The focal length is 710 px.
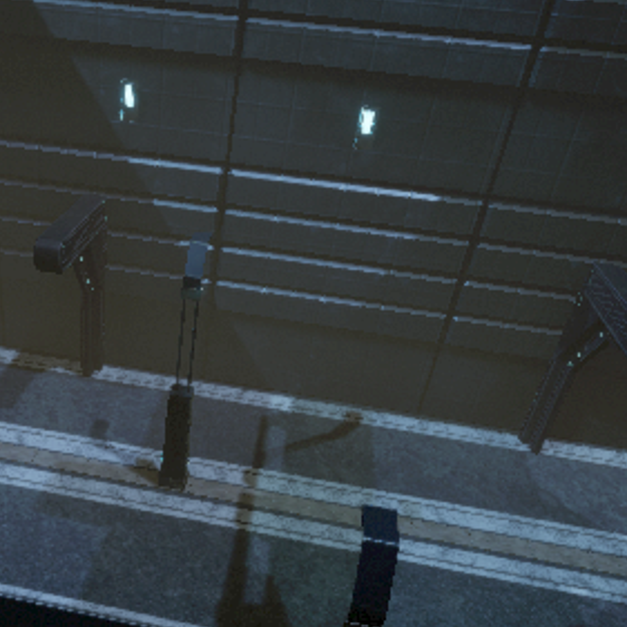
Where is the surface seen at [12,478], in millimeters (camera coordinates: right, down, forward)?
(-6763, 3693, 14785)

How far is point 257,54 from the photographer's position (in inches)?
652

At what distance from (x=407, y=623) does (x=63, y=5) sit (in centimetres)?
1486

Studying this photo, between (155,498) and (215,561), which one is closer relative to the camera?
(215,561)

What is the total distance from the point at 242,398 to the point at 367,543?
42.0ft

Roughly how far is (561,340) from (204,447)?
9.04 meters

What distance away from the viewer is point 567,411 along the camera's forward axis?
20.3m

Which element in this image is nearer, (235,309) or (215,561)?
(215,561)

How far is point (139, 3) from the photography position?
1633 centimetres

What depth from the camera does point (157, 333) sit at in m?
19.6

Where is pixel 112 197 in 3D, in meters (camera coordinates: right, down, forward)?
(-5.10, -2.86, 17.85)

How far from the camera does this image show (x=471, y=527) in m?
16.5

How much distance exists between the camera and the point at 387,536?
23.6 ft

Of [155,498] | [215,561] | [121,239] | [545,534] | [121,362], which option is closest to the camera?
[215,561]

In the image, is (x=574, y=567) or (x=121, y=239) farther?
(x=121, y=239)

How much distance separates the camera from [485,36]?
1670 centimetres

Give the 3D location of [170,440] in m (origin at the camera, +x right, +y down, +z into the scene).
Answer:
(-3.13, 2.79, 15.07)

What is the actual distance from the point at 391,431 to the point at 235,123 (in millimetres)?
8726

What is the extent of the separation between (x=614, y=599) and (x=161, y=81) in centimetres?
1474

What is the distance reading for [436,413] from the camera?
20415 mm

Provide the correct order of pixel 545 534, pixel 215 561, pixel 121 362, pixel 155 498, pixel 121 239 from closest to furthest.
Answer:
pixel 215 561 < pixel 155 498 < pixel 545 534 < pixel 121 239 < pixel 121 362

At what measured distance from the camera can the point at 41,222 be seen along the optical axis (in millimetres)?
18160

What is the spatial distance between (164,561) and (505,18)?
12.8 m
